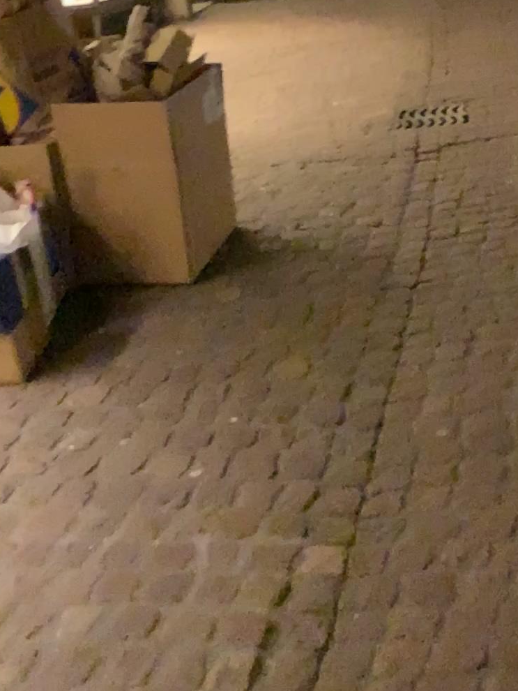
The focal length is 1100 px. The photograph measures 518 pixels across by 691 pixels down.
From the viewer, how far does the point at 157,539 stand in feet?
7.84

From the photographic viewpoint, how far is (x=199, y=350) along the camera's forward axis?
10.5 feet

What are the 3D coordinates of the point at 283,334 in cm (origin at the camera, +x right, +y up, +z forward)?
(7, 3, 322)

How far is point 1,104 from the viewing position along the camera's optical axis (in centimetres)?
347

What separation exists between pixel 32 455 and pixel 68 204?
118cm

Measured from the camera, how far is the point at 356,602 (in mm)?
2108

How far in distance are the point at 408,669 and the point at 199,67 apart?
2.44 m

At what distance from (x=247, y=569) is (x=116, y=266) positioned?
1.69 m

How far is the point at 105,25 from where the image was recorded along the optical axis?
4.04 metres

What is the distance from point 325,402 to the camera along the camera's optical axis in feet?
9.26

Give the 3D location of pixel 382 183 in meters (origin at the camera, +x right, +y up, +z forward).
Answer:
(0.50, 0.66, 4.40)

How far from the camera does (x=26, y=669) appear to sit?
2078mm

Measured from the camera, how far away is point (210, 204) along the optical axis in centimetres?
366

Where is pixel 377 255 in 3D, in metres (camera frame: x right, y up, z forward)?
(0.40, 0.30, 3.68)

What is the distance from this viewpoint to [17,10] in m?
3.48
